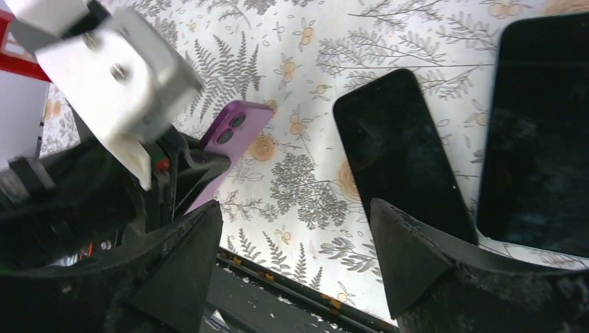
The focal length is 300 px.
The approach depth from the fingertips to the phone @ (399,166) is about 67 millimetres.
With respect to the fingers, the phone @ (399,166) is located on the right.
